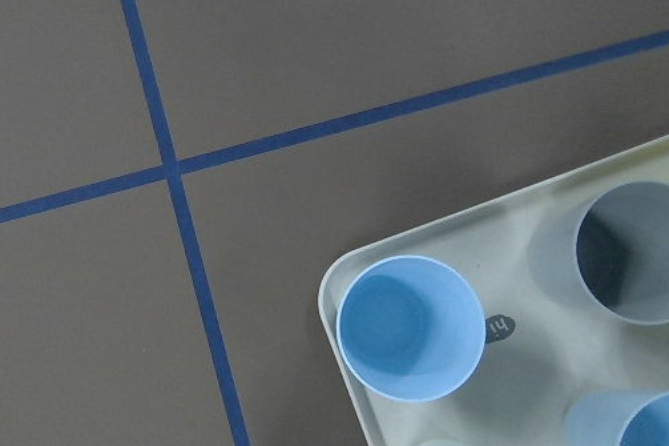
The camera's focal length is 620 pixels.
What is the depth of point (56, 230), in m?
0.418
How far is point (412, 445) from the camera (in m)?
0.398
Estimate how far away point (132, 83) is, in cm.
42.5
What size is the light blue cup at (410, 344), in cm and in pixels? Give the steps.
Actual size ~ 7.8 cm
Opposite edges: (410, 256), (410, 401)
Size in pixels = 401 - 256 = 145 px
